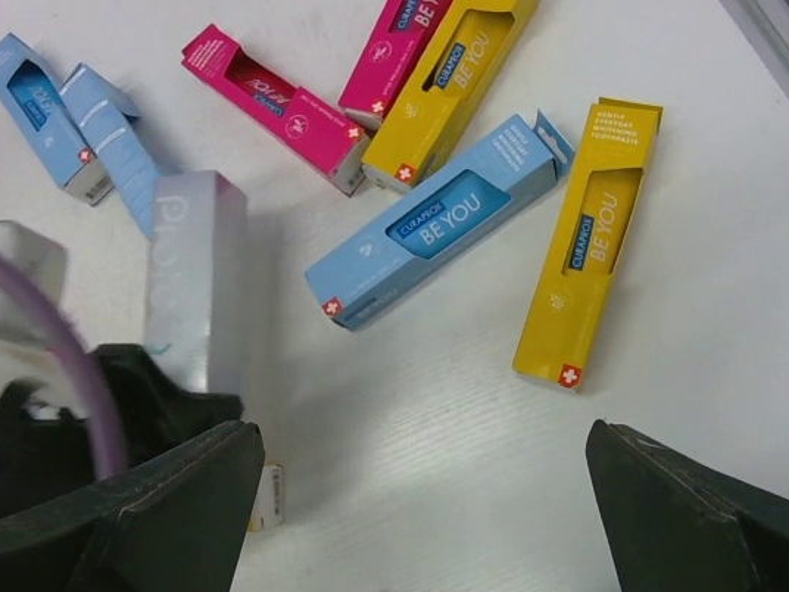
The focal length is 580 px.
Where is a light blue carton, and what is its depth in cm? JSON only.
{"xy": [518, 162], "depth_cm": 32.3}
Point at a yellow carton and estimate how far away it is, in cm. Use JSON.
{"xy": [616, 148], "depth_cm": 30.8}
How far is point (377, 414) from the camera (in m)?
0.354
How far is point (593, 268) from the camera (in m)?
0.308
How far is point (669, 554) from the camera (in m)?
0.103
